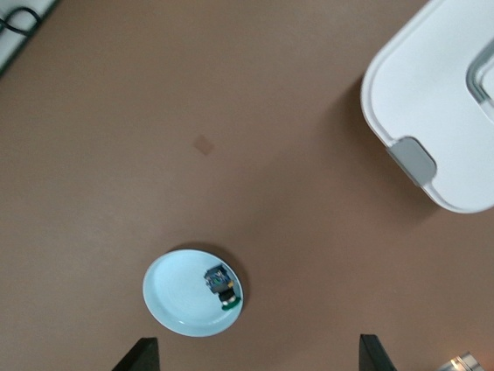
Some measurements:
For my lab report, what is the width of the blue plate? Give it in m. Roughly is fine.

About 0.18 meters

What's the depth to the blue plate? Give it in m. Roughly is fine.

About 0.65 meters

